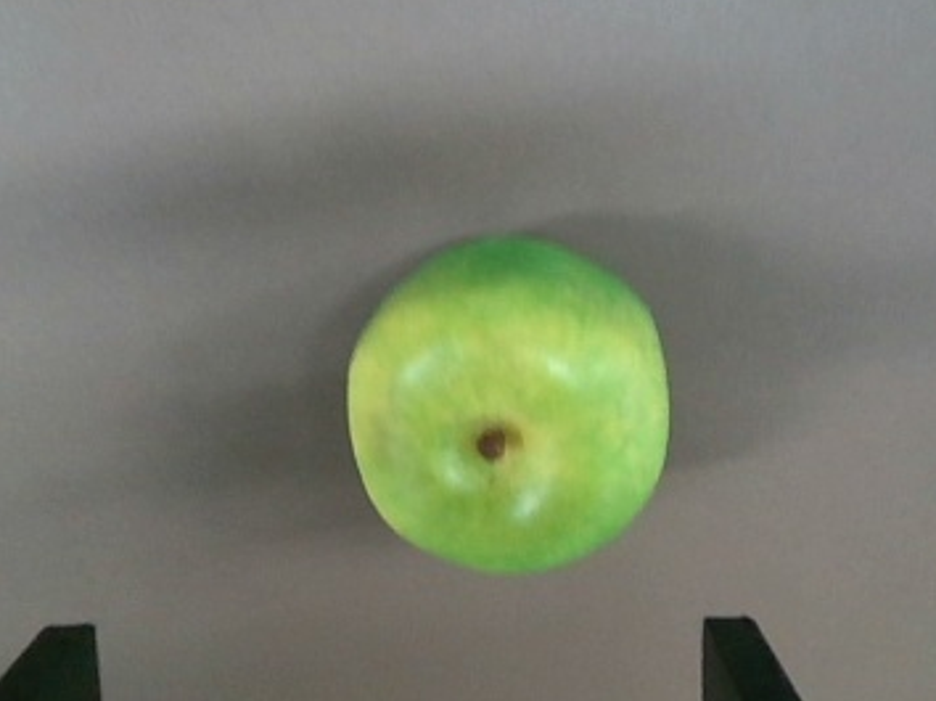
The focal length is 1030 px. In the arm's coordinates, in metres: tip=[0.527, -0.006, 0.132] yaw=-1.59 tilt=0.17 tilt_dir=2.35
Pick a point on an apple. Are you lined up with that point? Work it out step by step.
Apple: at (511, 403)
Spot straight below the gripper: (455, 453)
Offset right in the image ≈ 0.013 m
Offset up in the image ≈ 0.013 m
Image right, in the arm's axes = (cos(yaw), sin(yaw)) = (cos(-1.59), sin(-1.59)) = (-0.019, -1.000)
Image up, in the arm's axes = (-sin(yaw), cos(yaw)) = (1.000, -0.019)
Move = offset right * image right + offset up * image up = 0.013 * (-0.019, -1.000) + 0.013 * (1.000, -0.019) = (0.013, -0.013) m
Goal = tip + move = (0.527, -0.006) + (0.013, -0.013) = (0.540, -0.019) m
Length of the move = sqrt(0.013^2 + (-0.013)^2) = 0.018 m
Lined up (within 0.02 m)? 0.018 < 0.02, so yes
